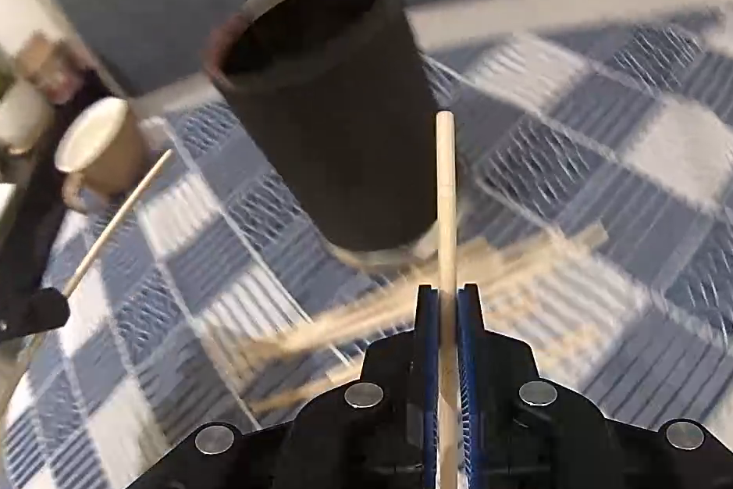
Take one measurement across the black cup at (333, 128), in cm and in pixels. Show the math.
Actual span ≈ 9.4 cm
Edges: (276, 169), (422, 66)
Span in the image = √((422 − 276)² + (169 − 66)²) = 179 px
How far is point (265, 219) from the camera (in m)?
0.365
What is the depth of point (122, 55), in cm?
50.5
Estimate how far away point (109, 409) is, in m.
0.287
